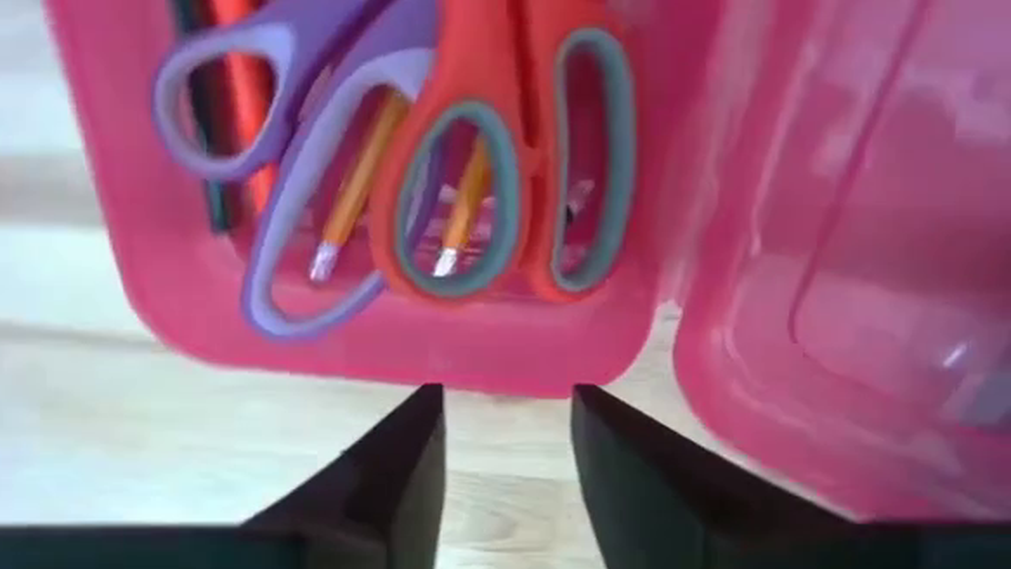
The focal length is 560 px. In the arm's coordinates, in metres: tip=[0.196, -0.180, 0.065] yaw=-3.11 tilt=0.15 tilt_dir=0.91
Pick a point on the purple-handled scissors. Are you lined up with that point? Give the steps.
Purple-handled scissors: pixel (304, 30)
Where the gripper would land: (516, 266)
Gap right in the picture ≈ -0.050 m
Gap up in the picture ≈ 0.068 m
Picture right, in the arm's axes = (cos(yaw), sin(yaw)) = (cos(-3.11), sin(-3.11)) = (-1.000, -0.032)
Picture up, in the arm's axes = (-sin(yaw), cos(yaw)) = (0.032, -1.000)
Move = gap right × picture right + gap up × picture up = -0.050 × (-1.000, -0.032) + 0.068 × (0.032, -1.000) = (0.052, -0.066) m
Target = tip + move = (0.196, -0.180) + (0.052, -0.066) = (0.248, -0.246) m
Length of the move = √(0.052² + (-0.066)²) = 0.084 m
Lined up (within 0.02 m)? 0.084 ≥ 0.02, so no
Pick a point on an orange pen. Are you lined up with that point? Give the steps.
Orange pen: pixel (250, 82)
Where the gripper would land: (516, 266)
Gap right in the picture ≈ -0.067 m
Gap up in the picture ≈ 0.056 m
Picture right, in the arm's axes = (cos(yaw), sin(yaw)) = (cos(-3.11), sin(-3.11)) = (-1.000, -0.032)
Picture up, in the arm's axes = (-sin(yaw), cos(yaw)) = (0.032, -1.000)
Move = gap right × picture right + gap up × picture up = -0.067 × (-1.000, -0.032) + 0.056 × (0.032, -1.000) = (0.069, -0.054) m
Target = tip + move = (0.196, -0.180) + (0.069, -0.054) = (0.265, -0.234) m
Length of the move = √(0.069² + (-0.054)²) = 0.088 m
Lined up (within 0.02 m)? 0.088 ≥ 0.02, so no
